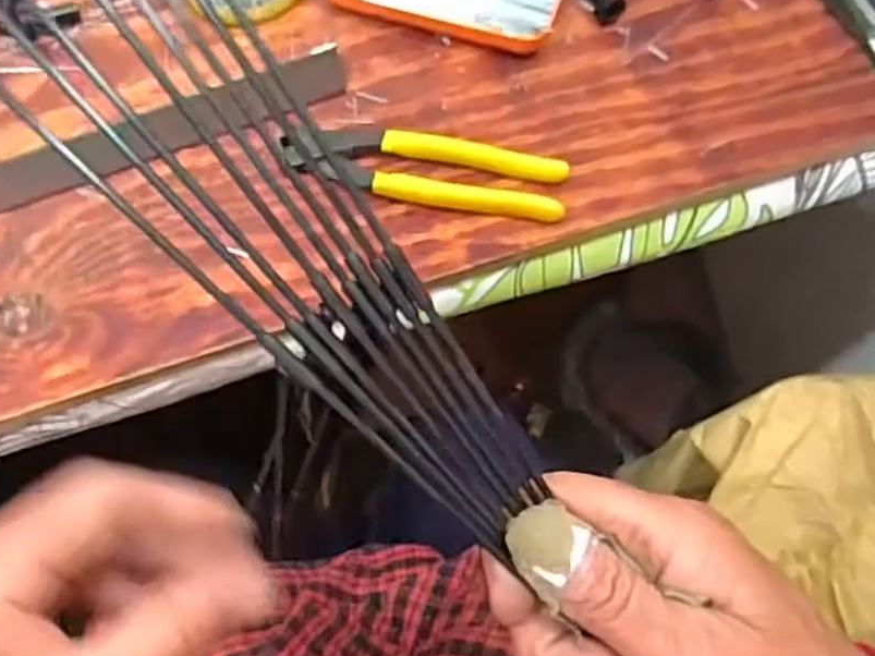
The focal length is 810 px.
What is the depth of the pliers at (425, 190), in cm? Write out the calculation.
Opposite edges: (283, 139), (561, 185)
Physical size parallel to the image plane ≈ 16.2 cm
Size in pixels = sqrt((561 - 283)^2 + (185 - 139)^2) = 282 px
Depth = focal length * physical size / size in pixels = 810 * 16.2 / 282 = 46.5 cm
